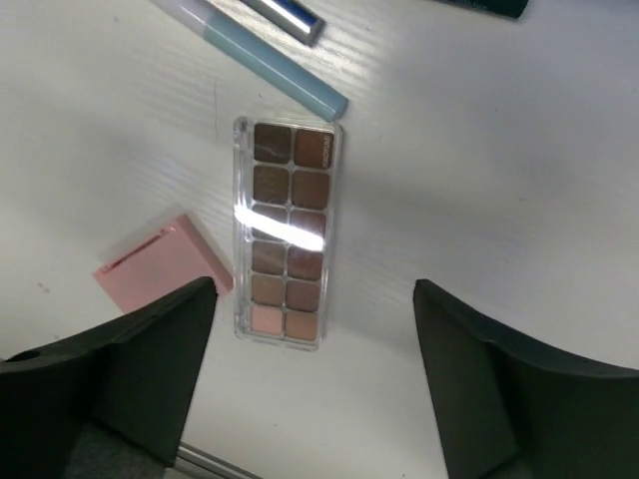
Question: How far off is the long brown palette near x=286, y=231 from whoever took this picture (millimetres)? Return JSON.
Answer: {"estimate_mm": 211}

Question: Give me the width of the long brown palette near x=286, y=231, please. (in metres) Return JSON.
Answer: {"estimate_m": 0.053}

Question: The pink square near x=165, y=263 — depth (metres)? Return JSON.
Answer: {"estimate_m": 0.227}

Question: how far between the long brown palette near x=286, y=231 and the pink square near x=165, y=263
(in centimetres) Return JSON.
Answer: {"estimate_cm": 7.6}

